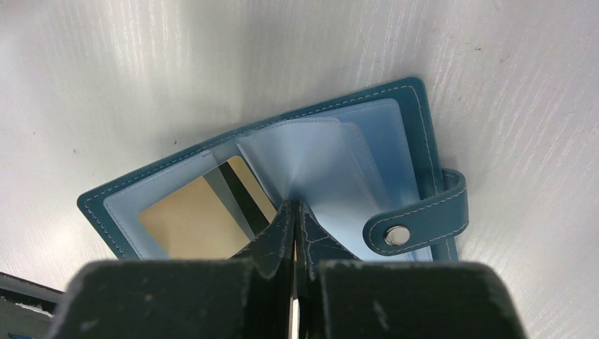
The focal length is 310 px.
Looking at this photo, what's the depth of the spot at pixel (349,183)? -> 126 mm.
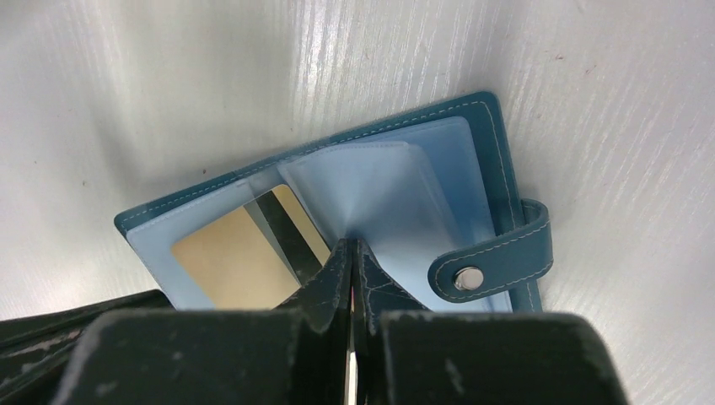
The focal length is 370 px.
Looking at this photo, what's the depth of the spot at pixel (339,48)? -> 118 mm.
